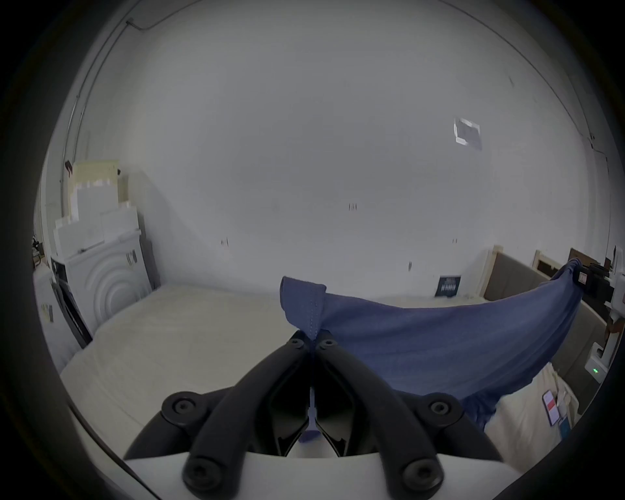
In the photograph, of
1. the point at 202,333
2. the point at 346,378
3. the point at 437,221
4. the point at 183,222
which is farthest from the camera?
the point at 183,222

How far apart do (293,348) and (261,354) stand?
557 mm

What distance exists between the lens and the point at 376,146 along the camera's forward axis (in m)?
0.722

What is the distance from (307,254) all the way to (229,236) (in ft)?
1.358

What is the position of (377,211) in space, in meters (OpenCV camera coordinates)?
(0.298, -0.183, 0.813)

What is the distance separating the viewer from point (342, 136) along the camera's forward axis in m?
0.720

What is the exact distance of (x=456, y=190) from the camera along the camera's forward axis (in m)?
0.745

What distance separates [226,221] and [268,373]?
93.2cm

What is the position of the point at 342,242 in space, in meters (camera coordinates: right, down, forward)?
(0.139, -0.037, 0.867)

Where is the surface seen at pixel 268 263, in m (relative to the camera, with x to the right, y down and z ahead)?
(-0.226, 0.068, 0.921)

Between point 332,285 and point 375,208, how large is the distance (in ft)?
1.429

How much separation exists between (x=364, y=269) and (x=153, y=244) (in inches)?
52.82

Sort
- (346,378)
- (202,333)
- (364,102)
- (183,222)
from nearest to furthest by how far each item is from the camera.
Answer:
(346,378)
(202,333)
(364,102)
(183,222)

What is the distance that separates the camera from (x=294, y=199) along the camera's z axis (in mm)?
820

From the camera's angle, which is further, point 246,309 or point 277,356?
point 246,309

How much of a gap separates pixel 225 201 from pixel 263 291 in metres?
0.512

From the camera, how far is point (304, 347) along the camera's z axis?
8.9 cm

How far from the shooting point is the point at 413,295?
926 mm

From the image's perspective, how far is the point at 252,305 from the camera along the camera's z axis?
2.664 feet

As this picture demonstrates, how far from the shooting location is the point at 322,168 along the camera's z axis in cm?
77.2

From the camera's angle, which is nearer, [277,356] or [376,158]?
[277,356]

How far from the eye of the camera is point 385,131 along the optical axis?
69.5 cm

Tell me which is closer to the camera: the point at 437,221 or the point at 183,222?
the point at 437,221
